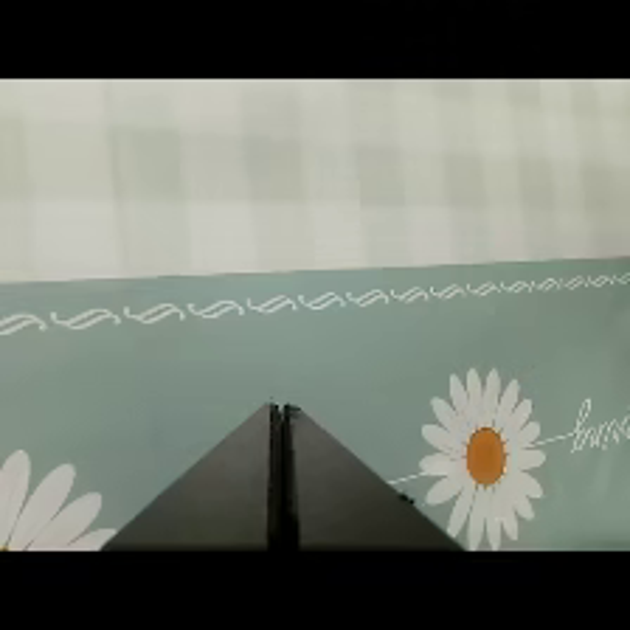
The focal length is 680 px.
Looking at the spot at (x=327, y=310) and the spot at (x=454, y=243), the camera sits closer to the spot at (x=327, y=310).
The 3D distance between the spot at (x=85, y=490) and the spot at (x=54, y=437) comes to 2.9 cm.
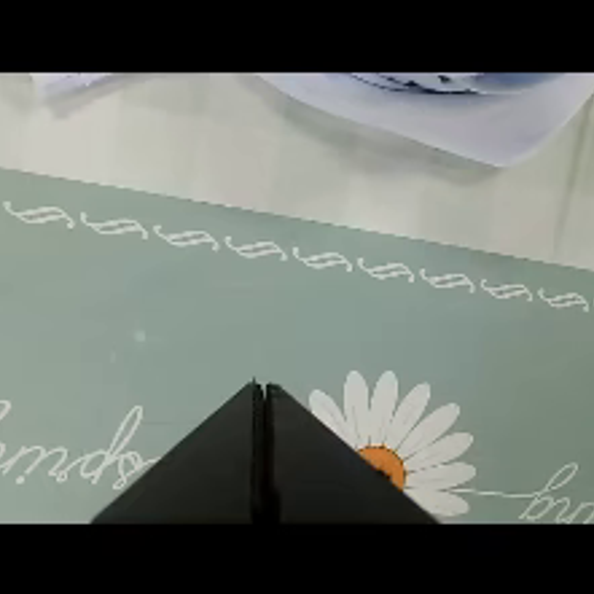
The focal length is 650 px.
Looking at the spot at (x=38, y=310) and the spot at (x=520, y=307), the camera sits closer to the spot at (x=38, y=310).
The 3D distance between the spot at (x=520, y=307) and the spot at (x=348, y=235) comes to 10.5 cm.
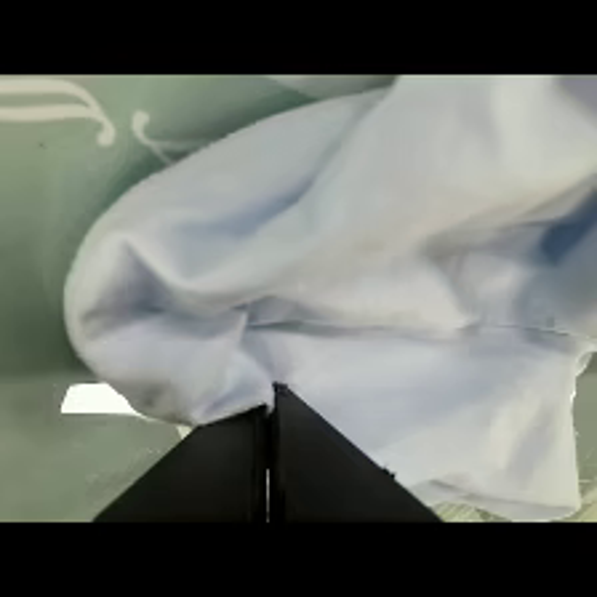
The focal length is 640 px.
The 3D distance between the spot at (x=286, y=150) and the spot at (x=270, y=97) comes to 1.3 cm.
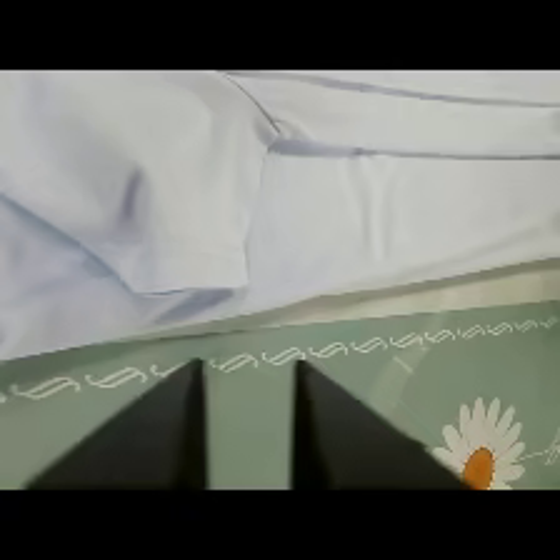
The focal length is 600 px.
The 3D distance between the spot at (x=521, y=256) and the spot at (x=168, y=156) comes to 31.0 cm.
